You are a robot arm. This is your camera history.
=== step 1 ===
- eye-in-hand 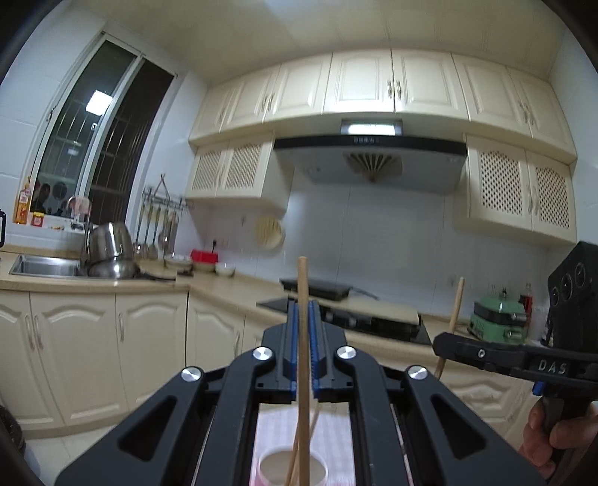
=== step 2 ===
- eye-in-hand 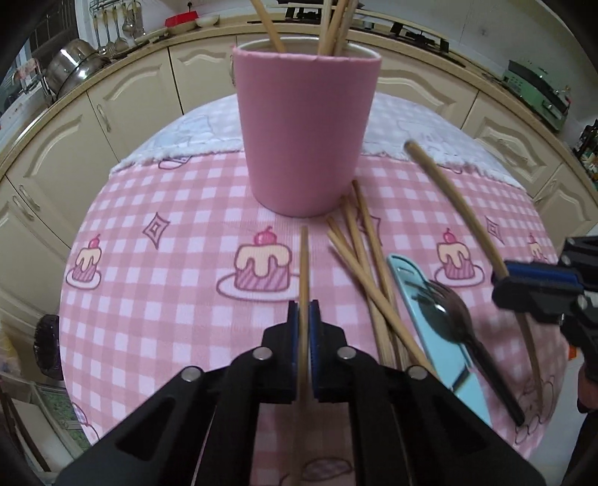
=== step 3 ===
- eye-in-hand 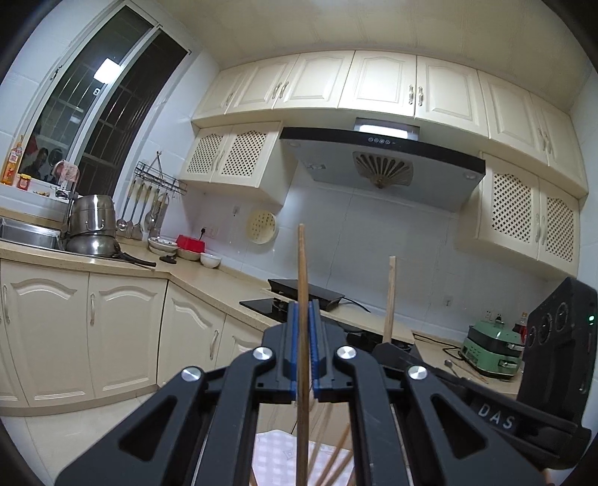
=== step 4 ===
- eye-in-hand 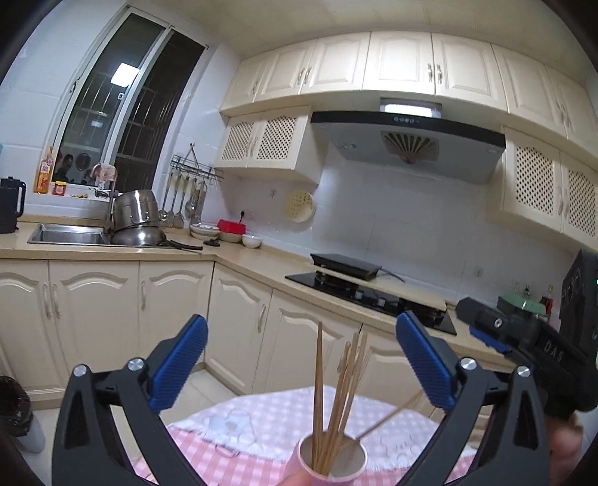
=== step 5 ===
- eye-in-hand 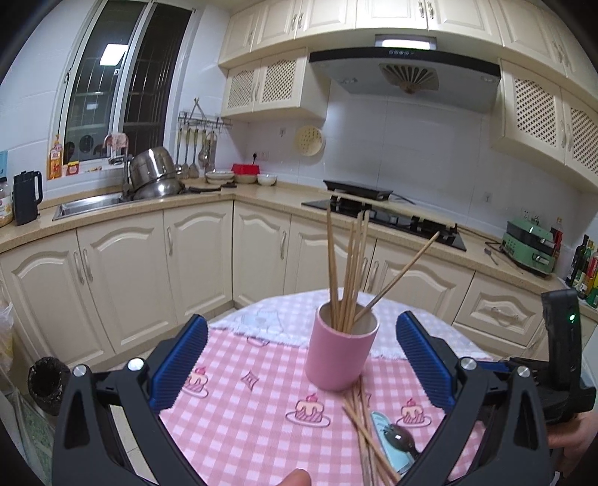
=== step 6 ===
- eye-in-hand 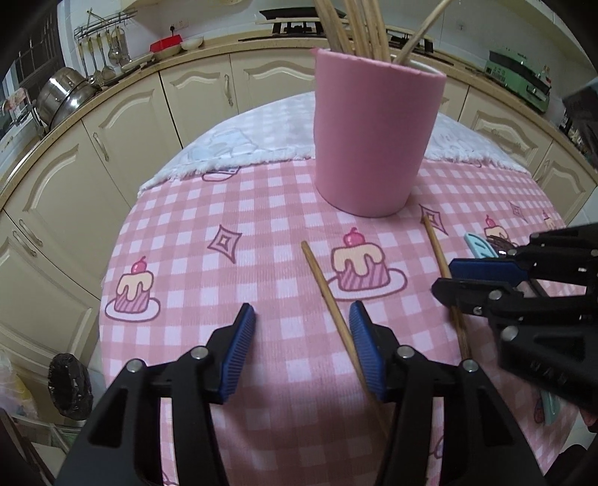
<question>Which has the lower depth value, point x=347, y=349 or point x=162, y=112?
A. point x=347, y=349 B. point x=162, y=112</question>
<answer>A.</answer>
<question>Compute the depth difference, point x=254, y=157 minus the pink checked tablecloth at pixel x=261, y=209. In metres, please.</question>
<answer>0.04 m</answer>
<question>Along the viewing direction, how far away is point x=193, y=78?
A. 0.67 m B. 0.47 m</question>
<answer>A.</answer>
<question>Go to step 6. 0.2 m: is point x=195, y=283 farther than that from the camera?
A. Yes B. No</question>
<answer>B.</answer>
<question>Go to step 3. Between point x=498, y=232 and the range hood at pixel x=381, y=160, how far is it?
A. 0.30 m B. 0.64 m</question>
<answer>B.</answer>
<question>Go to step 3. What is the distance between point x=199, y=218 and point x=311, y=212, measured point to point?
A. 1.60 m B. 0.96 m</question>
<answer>B.</answer>
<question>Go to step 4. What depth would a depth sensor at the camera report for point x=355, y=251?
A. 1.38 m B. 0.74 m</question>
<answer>A.</answer>
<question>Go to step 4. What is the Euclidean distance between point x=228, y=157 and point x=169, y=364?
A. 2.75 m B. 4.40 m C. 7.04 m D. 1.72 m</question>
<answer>D.</answer>
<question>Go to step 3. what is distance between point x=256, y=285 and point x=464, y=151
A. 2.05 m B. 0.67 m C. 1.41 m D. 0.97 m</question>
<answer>C.</answer>
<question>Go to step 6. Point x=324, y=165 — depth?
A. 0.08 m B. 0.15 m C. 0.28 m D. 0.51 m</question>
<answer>B.</answer>
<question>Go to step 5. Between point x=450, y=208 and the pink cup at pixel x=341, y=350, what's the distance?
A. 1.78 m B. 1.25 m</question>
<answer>B.</answer>
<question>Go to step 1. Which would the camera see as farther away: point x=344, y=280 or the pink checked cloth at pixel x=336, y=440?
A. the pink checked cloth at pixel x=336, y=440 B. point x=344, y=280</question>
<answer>B.</answer>
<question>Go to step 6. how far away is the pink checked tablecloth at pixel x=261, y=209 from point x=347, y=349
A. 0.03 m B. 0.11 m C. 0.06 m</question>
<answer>B.</answer>
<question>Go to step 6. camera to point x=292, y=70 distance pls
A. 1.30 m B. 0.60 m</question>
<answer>B.</answer>
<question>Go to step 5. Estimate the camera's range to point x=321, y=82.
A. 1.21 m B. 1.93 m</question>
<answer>A.</answer>
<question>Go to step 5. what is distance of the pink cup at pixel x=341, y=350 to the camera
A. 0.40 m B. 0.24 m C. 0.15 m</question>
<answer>B.</answer>
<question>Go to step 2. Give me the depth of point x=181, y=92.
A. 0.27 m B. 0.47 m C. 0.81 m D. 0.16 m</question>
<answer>C.</answer>
